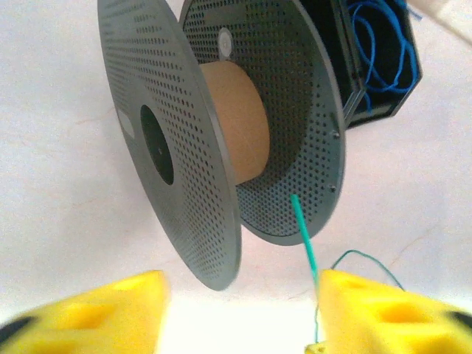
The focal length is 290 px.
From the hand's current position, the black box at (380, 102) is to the right.
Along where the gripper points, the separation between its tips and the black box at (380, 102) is 31.4 cm.
